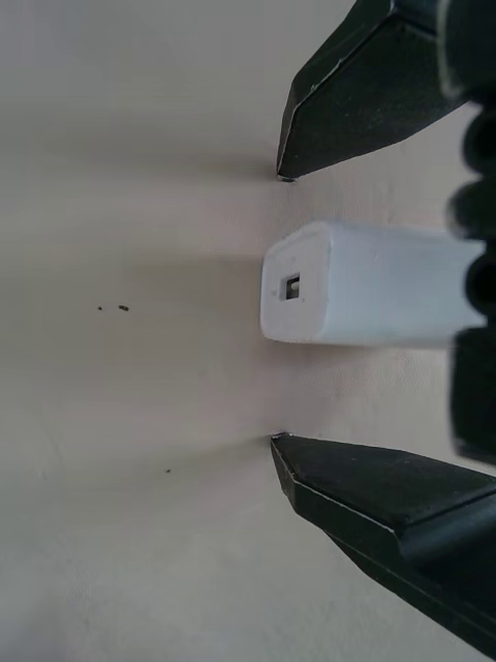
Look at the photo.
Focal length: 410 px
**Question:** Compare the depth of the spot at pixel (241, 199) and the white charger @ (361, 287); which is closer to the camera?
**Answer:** The white charger @ (361, 287).

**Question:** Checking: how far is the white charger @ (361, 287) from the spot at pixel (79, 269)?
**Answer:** Around 0.064 m.

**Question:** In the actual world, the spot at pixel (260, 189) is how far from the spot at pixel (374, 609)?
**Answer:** Around 0.122 m.

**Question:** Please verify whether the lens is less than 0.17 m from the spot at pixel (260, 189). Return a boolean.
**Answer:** True

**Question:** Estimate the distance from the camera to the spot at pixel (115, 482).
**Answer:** Around 0.097 m.

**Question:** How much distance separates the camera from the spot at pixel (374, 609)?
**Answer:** Around 0.117 m.

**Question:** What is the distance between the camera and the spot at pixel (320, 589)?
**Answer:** Around 0.112 m.

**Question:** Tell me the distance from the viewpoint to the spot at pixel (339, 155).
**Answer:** Around 0.093 m.

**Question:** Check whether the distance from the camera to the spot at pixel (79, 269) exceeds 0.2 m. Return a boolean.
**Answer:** False

